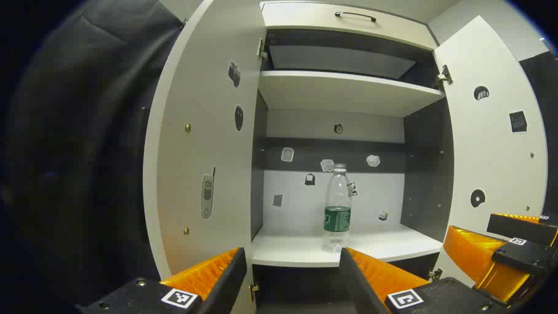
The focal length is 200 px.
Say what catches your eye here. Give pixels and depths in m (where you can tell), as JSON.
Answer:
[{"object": "bottle", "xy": [337, 207], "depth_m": 0.391}, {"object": "dark handle", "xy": [355, 15]}, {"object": "cabinet", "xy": [344, 93], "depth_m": 0.468}]

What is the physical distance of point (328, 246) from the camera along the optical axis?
398 millimetres

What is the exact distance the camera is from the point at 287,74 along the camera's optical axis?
1.295ft

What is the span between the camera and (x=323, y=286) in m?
0.458

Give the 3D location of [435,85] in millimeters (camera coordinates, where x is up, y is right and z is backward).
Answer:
(233, 421, -380)

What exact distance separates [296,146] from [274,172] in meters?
0.117

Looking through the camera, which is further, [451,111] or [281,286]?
[281,286]

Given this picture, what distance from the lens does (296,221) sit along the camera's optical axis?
1.976 feet

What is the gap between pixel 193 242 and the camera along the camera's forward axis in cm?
13.8

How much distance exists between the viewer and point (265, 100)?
556 millimetres

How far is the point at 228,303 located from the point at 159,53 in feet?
2.812

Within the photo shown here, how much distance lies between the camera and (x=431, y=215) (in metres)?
0.403

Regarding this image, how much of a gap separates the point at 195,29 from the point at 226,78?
0.304 feet

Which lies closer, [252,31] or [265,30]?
[252,31]

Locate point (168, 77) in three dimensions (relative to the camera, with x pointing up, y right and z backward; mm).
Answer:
(61, -75, -108)

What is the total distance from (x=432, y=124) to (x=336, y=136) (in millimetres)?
312

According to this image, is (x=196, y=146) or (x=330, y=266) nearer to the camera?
(x=196, y=146)

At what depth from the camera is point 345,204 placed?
1.281ft
